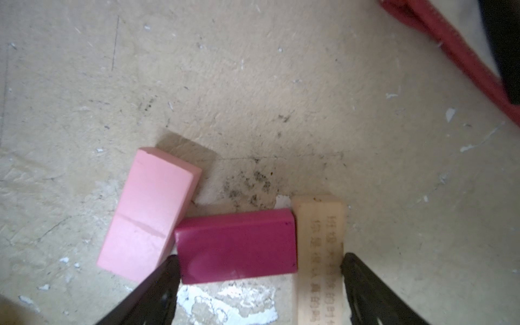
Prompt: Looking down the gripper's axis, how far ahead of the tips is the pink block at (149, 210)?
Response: 0.3 inches

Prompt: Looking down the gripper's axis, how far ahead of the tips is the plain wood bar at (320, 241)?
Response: 0.2 inches

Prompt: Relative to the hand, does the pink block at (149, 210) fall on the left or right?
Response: left

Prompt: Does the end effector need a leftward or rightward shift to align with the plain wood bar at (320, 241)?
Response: right

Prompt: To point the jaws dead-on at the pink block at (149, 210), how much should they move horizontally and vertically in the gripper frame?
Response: left: 2.1 inches; up: 1.1 inches

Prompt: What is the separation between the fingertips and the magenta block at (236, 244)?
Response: 0.6 inches

